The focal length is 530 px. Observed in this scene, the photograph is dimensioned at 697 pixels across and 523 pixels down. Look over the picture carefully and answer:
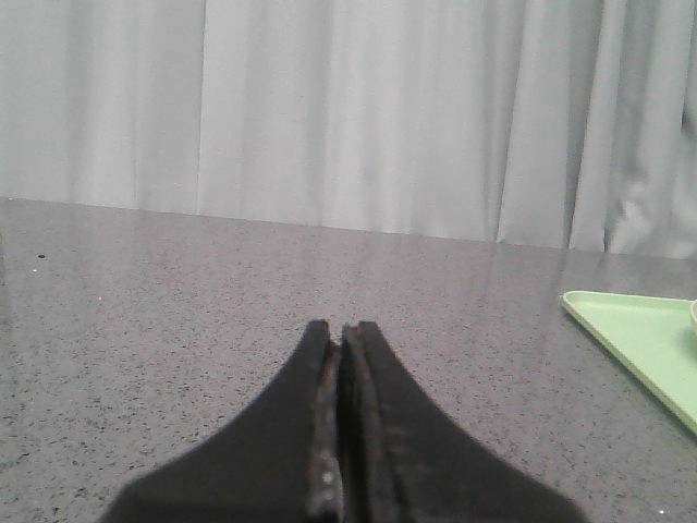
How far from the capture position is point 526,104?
739mm

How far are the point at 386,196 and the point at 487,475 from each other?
2.373 feet

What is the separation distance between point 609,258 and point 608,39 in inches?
11.74

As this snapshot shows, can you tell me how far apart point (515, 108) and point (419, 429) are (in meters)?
0.73

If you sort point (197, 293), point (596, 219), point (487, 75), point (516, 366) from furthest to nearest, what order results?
point (596, 219), point (487, 75), point (197, 293), point (516, 366)

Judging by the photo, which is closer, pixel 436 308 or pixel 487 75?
pixel 436 308

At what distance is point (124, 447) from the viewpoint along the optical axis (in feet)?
0.89

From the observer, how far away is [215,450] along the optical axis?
0.07 m

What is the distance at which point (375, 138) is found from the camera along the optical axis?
760 millimetres

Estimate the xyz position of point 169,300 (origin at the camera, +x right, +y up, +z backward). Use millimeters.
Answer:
(-156, -54, -464)

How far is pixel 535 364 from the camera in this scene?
1.327 feet

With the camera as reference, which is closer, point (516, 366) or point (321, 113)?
point (516, 366)

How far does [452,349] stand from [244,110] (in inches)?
18.95

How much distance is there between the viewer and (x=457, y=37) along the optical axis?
72.8 centimetres

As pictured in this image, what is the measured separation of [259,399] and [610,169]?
802mm

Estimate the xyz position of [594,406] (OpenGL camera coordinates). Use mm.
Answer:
(160, -111, -352)

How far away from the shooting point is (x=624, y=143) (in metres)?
0.78

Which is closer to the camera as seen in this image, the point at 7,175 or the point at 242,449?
the point at 242,449

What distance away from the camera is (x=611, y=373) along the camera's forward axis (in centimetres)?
40.4

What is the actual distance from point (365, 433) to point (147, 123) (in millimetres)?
749

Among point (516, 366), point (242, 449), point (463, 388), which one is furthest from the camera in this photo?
point (516, 366)

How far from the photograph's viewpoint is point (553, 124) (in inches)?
29.50

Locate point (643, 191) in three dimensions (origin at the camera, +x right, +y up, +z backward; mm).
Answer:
(426, 67, -781)
